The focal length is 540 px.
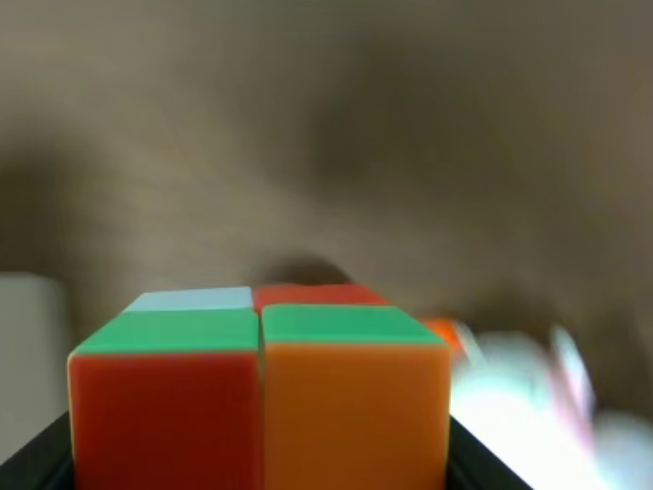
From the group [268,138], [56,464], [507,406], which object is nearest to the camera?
[56,464]

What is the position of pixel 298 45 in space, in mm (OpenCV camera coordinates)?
(-14, -94, 251)

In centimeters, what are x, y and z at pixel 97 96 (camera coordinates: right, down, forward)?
(-10.9, -7.1, 24.3)

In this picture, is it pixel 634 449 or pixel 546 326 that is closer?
pixel 634 449

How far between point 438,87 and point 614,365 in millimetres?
147

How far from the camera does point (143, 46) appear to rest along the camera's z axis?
0.25 metres

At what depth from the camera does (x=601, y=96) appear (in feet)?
0.85

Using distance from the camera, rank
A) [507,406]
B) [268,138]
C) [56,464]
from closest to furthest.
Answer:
[56,464] < [507,406] < [268,138]

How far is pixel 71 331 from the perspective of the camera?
235 mm

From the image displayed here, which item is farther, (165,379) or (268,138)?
(268,138)

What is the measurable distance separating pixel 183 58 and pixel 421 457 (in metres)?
0.22

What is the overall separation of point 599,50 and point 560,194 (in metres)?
0.07

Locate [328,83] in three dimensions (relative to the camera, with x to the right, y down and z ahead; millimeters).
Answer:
(0, -76, 251)

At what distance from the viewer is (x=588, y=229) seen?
25.5cm

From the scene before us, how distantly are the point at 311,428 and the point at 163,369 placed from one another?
0.02 meters

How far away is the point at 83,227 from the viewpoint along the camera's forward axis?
23.9cm

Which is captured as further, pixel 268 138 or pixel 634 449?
pixel 268 138

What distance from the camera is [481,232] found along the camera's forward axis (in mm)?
252

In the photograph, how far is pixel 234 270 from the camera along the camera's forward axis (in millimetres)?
243

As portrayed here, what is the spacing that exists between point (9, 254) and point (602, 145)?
0.28 meters

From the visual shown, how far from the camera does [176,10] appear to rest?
248 mm

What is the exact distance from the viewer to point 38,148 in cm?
24.0

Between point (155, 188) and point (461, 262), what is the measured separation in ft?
0.47
